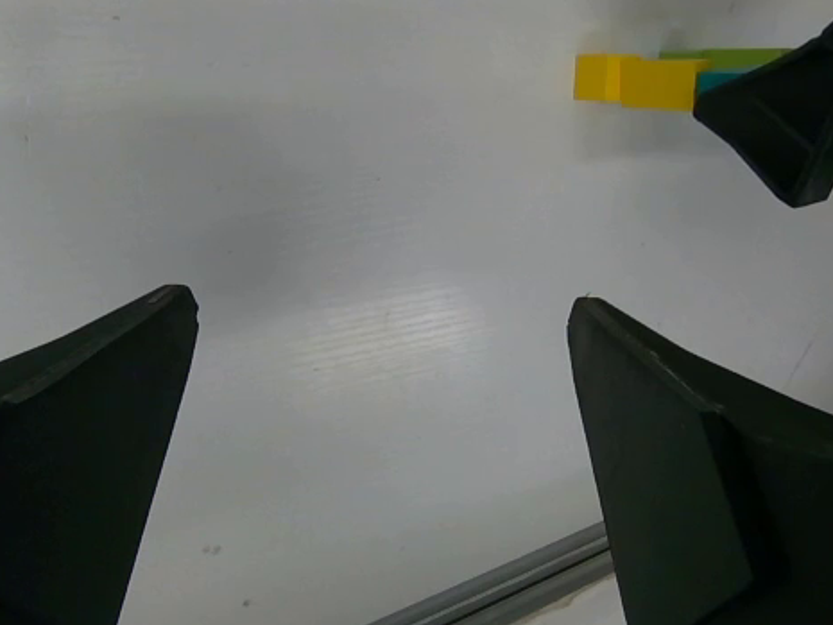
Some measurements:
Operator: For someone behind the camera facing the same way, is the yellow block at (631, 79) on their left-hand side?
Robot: no
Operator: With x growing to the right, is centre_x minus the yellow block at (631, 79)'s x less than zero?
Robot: yes
